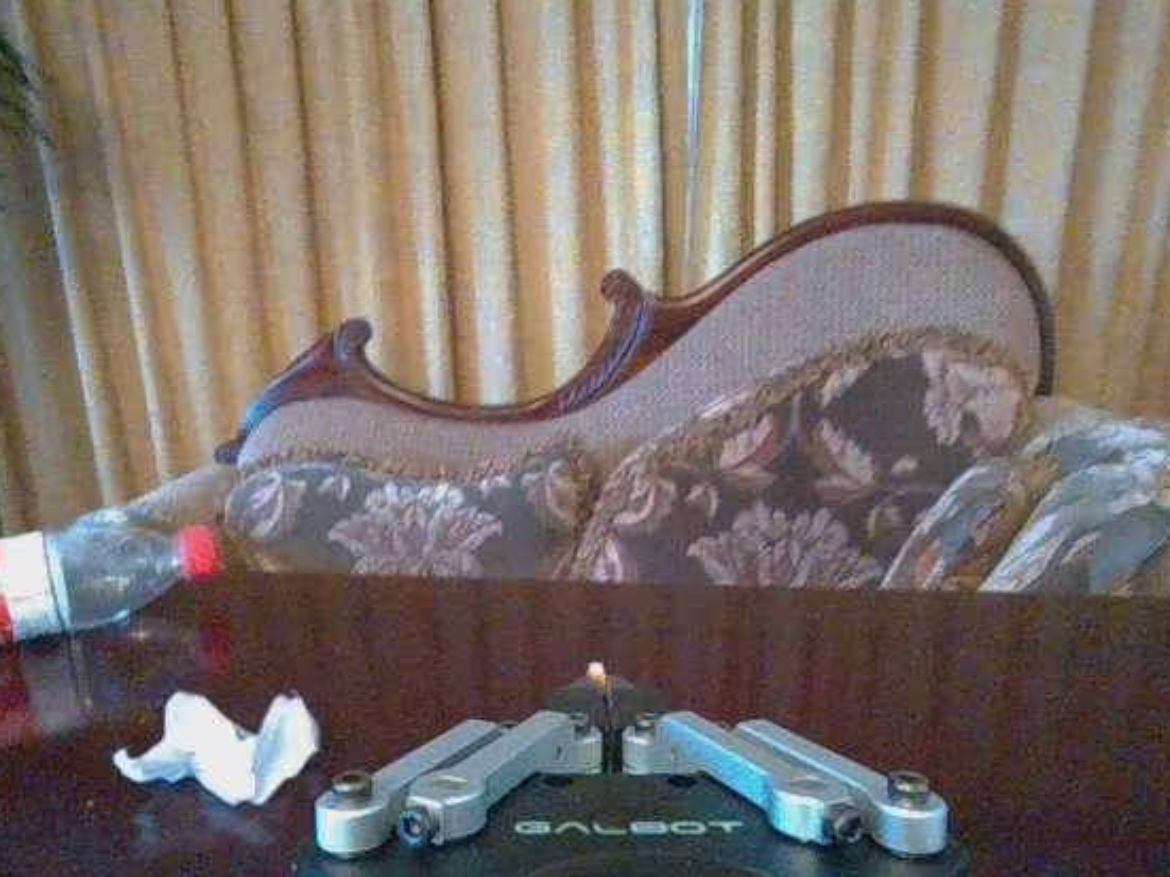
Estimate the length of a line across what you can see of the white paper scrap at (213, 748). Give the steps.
True span ≈ 6.5 cm
Edge pixels: (154, 747), (315, 750)
Span in pixels = √((315 - 154)² + (750 - 747)²) = 161 px
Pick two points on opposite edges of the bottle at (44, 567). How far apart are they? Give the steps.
True span ≈ 5.9 cm
Edge pixels: (36, 531), (58, 630)
Span in pixels = √((58 - 36)² + (630 - 531)²) = 101 px
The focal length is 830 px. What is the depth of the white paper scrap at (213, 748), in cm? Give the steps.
Distance from the camera = focal length · true span / span in pixels = 830 · 6.5 / 161 = 33.5 cm
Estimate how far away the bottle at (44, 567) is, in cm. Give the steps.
Distance from the camera = focal length · true span / span in pixels = 830 · 5.9 / 101 = 48.5 cm
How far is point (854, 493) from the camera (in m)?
1.356
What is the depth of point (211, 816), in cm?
32.8
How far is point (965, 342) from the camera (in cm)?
133.6
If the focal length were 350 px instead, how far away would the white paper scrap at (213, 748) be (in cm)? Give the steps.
Distance from the camera = focal length · true span / span in pixels = 350 · 6.5 / 161 = 14.1 cm
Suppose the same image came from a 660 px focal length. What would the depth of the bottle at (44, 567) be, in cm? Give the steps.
Distance from the camera = focal length · true span / span in pixels = 660 · 5.9 / 101 = 38.6 cm
